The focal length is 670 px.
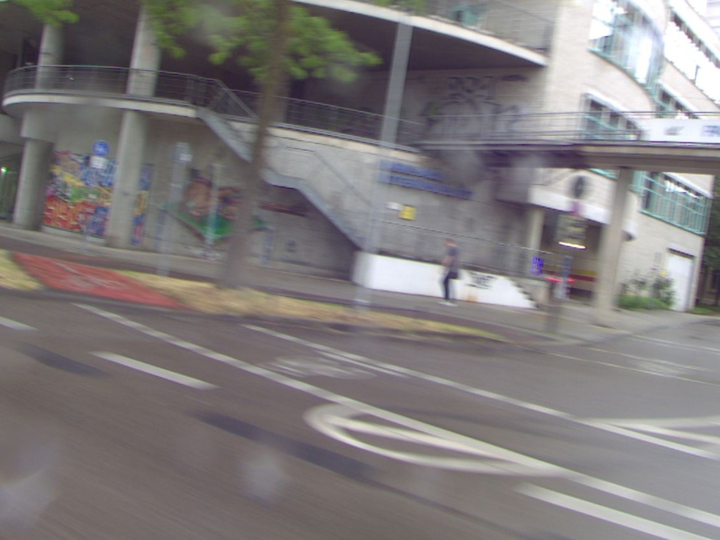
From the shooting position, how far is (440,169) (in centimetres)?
2386

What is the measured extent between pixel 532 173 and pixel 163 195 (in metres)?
13.2

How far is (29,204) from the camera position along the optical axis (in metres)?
27.8

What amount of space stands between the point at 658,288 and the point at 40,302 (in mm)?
35386

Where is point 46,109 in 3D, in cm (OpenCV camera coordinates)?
(-1196, -597, 2674)

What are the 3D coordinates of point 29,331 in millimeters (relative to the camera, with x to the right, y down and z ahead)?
(-3902, 700, 8359)

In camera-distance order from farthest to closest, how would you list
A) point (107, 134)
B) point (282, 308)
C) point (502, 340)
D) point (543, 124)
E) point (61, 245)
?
point (107, 134)
point (543, 124)
point (61, 245)
point (502, 340)
point (282, 308)

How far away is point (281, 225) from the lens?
23382mm

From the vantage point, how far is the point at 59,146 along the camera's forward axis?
2776 cm

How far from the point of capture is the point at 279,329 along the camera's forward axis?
11311mm

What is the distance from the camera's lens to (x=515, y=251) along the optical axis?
25532 mm

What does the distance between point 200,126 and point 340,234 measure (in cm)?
611

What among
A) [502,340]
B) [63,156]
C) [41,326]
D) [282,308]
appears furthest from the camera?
[63,156]

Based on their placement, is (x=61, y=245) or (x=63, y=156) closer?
(x=61, y=245)

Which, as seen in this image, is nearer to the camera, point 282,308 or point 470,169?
point 282,308

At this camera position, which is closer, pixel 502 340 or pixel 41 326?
pixel 41 326

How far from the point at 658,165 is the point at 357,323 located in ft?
37.9

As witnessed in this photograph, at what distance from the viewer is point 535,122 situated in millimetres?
23827

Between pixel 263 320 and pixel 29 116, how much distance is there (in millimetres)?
20704

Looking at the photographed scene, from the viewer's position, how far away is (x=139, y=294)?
1266 centimetres

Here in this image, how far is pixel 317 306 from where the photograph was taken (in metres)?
13.4

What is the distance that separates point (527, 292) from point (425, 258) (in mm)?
4272

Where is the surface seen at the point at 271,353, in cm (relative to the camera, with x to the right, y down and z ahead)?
(-116, 106, 909)
